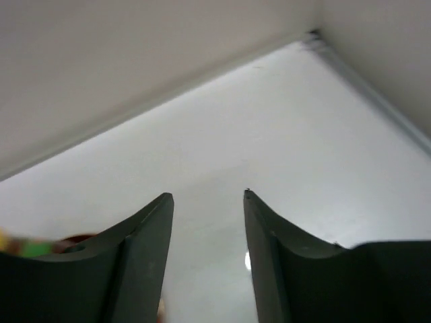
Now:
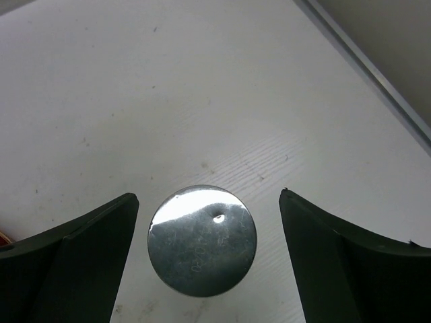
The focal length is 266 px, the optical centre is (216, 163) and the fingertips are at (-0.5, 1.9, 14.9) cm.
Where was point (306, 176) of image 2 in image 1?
[369, 236]
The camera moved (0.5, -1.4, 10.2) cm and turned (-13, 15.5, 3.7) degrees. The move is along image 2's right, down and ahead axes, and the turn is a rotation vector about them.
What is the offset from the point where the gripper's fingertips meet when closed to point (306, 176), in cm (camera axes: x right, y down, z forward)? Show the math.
Same point in image 1: (369, 236)
Lens distortion: small, but the shift is too small to rely on once the turn is undone
Depth by eye ≈ 29.6 cm
Right of the camera = (x - centre x) · depth / focal length = (306 - 216) · 29.6 / 266 = 10.0 cm
Down from the camera = (y - centre y) · depth / focal length = (176 - 163) · 29.6 / 266 = 1.4 cm
From the fingertips = (right, down, depth) - fingertips = (10.0, 1.4, 29.6) - (-0.5, 1.9, 14.9) = (10.5, -0.5, 14.7) cm
Would the fingertips close on that exact spot? no
